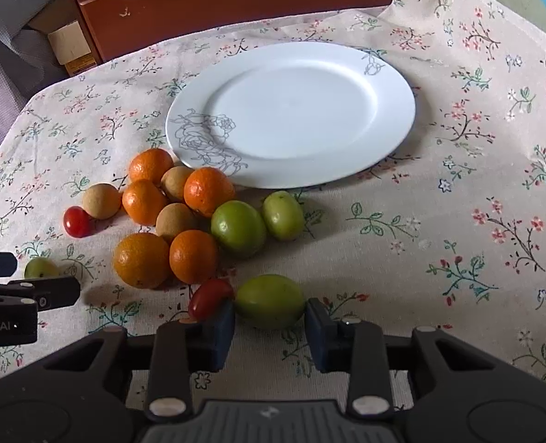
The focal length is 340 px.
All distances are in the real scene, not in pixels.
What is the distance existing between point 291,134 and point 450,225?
13.4cm

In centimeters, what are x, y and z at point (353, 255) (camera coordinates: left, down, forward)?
(-4.6, 1.9, 19.2)

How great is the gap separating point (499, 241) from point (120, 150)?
0.30 meters

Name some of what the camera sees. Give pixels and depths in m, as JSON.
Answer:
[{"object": "flowered tablecloth", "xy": [482, 201], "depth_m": 0.200}, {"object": "white plate", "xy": [297, 113], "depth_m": 0.274}]

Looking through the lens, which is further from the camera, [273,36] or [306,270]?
[273,36]

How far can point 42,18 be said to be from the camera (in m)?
0.47

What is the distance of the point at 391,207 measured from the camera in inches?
8.23

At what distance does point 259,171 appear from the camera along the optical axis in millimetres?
227

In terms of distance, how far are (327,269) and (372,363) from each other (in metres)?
0.12

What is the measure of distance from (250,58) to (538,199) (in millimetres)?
294

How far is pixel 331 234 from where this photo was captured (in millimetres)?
204

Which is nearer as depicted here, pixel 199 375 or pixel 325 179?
pixel 199 375

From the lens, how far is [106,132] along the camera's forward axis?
311mm

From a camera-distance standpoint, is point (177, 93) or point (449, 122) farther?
point (177, 93)

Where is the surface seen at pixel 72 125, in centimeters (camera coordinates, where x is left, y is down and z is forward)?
(22.9, -11.1, 33.8)

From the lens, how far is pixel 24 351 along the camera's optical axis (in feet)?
0.58

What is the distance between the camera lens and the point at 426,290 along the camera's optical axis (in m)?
0.17

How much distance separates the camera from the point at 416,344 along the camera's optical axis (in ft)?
0.27
